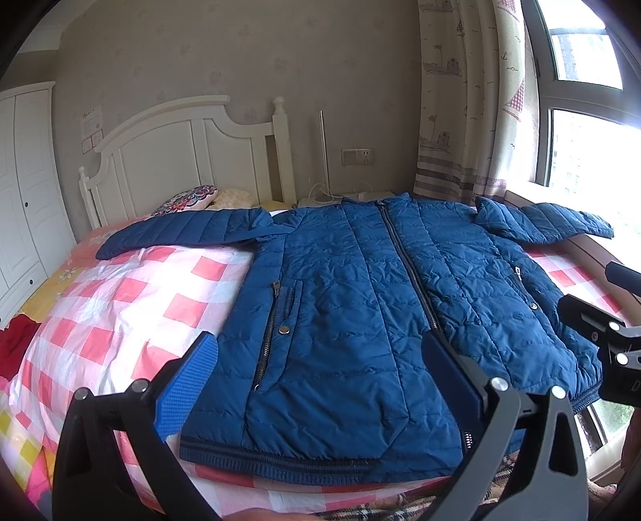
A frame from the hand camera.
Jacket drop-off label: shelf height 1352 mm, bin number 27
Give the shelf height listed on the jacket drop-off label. 1352 mm
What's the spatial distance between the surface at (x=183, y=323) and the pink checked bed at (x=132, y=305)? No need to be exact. approximately 9 centimetres
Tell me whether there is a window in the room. Yes, there is a window on the right side.
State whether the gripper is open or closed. The grippers on both sides look open.
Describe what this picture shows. A blue quilted jacket is spread out on a bed with pink and white checked bedding, with black robotic grippers reaching in from both sides of a bedroom.
